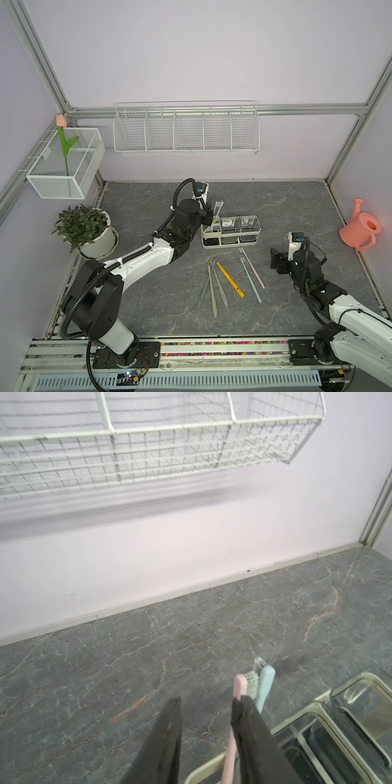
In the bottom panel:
<question>how far to the toothbrush holder at (x=329, y=721) from gripper tips in each direction
A rough figure will do. Answer in a sentence.</question>
<answer>The move is 120 mm to the right, 117 mm down and 71 mm forward.</answer>
<question>Where along the depth axis is the blue toothbrush at (x=265, y=685), counting from the camera? A rough figure will do. Tell me briefly.</question>
<answer>163 mm, roughly.</answer>
<question>In which lateral direction, left or right, does the blue toothbrush at (x=265, y=685) sit relative to the gripper? Tell me briefly.</question>
<answer>Should be right.</answer>
